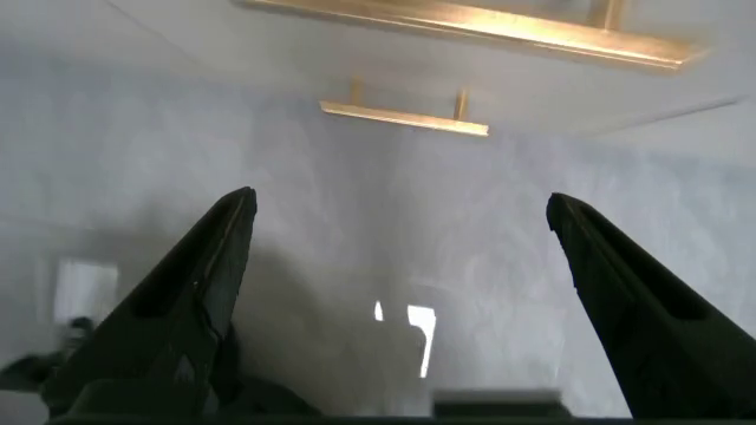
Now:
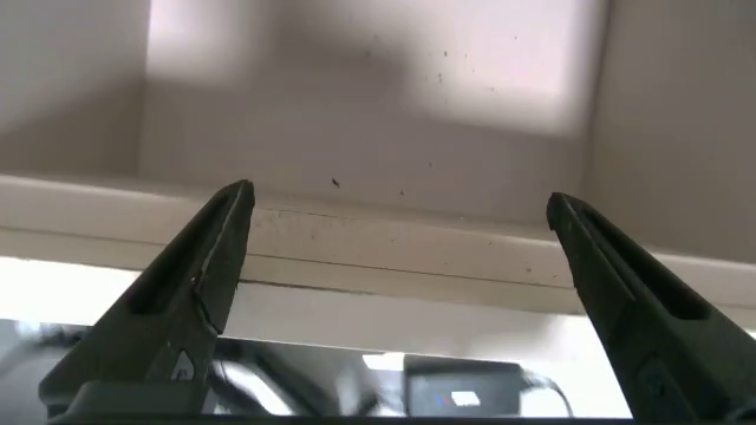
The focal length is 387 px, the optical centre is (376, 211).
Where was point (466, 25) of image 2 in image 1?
out of view
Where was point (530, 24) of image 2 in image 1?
out of view
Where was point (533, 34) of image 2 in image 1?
out of view
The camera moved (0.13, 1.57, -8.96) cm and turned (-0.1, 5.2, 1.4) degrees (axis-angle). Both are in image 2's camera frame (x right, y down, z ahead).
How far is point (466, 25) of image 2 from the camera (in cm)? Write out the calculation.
Same point in image 1: out of view, so can't triangulate
Estimated depth ≈ 28.5 cm
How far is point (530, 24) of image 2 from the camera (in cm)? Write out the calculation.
Same point in image 1: out of view, so can't triangulate
Estimated depth ≈ 28.3 cm
